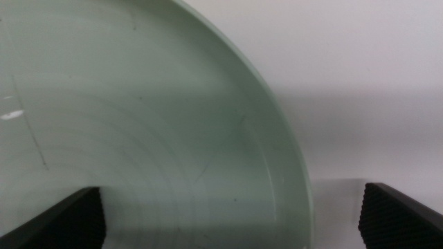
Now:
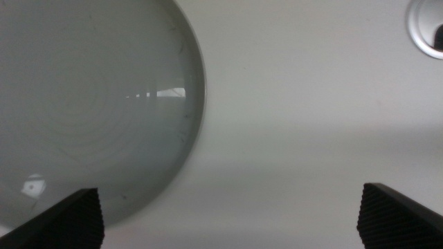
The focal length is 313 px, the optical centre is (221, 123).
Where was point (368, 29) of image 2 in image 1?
out of view
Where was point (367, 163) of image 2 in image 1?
out of view
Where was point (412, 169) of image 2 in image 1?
out of view
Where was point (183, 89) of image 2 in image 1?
out of view
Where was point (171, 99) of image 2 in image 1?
out of view
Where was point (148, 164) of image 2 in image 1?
out of view
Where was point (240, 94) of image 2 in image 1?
out of view
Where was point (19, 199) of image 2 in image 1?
out of view
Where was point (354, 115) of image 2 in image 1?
out of view
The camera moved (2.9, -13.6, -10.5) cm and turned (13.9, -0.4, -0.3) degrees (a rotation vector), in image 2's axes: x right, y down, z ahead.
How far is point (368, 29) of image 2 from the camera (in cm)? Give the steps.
Match in image 1: out of view, so can't triangulate
Depth by eye ≈ 23.1 cm
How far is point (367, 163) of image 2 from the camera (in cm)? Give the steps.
Match in image 1: out of view, so can't triangulate
Depth by eye ≈ 22.9 cm
